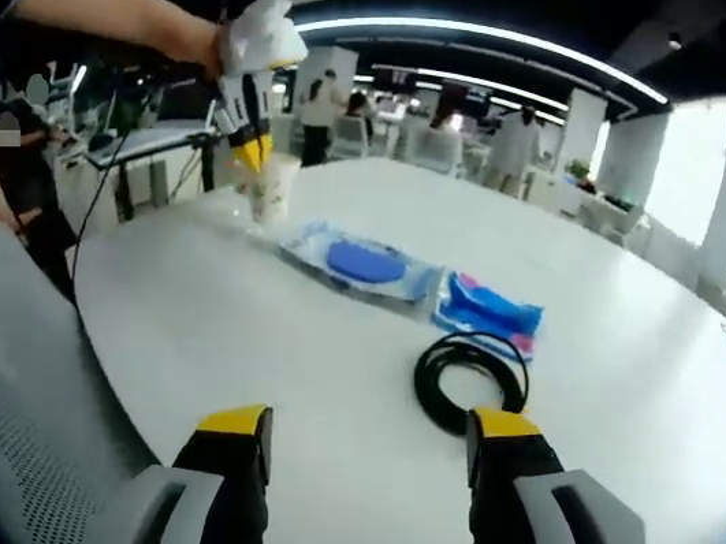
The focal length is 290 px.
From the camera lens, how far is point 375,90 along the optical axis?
120.61 inches

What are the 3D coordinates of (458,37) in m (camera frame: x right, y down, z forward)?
(1.562, -3.835, 3.367)

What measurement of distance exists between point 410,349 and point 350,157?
9.440ft

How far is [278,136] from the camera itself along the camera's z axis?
375.1 cm

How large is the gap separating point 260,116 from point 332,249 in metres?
0.199

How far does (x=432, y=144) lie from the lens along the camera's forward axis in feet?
8.017

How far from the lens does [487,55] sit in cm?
369.4

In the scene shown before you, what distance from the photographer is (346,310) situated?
309mm

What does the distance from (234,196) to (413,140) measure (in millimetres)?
2386

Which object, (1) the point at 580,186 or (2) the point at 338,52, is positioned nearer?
(1) the point at 580,186

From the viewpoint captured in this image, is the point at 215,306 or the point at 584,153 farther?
the point at 584,153

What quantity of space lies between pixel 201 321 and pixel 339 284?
16.6cm

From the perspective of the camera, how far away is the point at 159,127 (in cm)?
55.8

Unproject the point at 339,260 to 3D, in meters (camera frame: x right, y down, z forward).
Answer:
(-0.030, -0.015, 0.370)

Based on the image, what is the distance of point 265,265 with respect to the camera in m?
0.362

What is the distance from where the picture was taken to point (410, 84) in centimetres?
294.4

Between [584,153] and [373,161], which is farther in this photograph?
[584,153]
